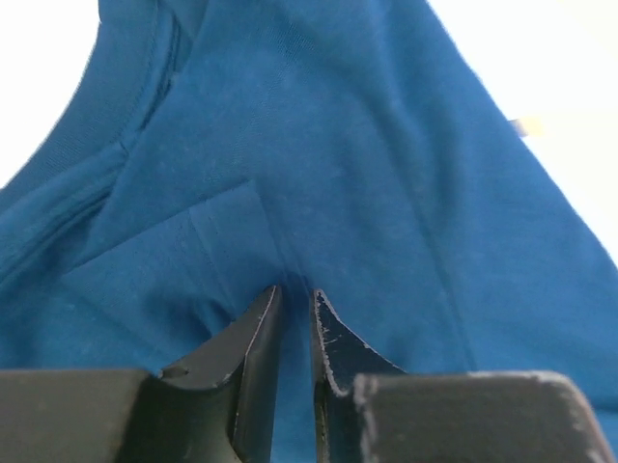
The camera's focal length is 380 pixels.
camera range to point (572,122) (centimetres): 16.0
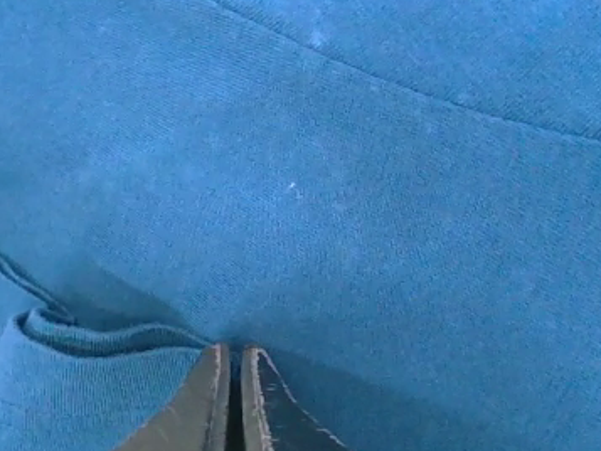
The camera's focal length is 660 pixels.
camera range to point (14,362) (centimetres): 14.5
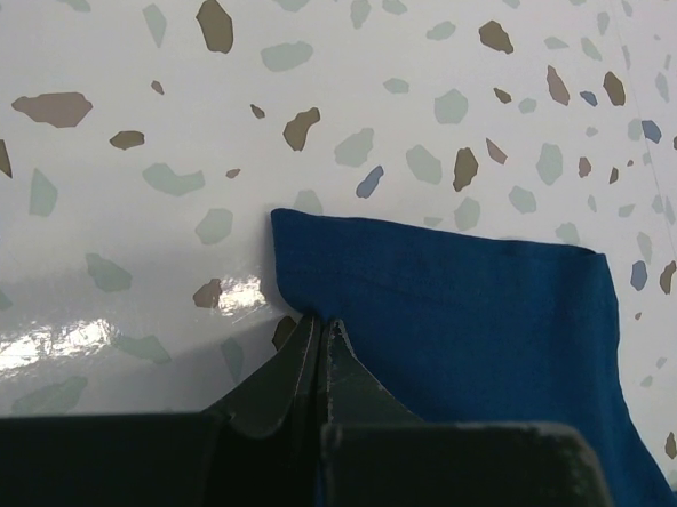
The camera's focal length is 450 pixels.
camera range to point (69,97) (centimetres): 14.3
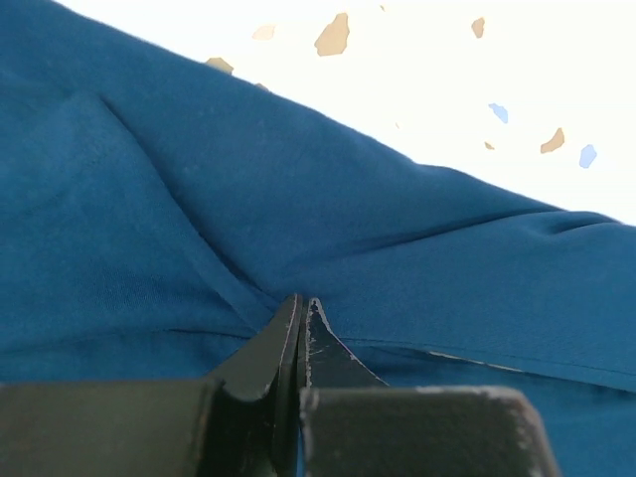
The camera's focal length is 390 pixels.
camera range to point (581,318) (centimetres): 18.6
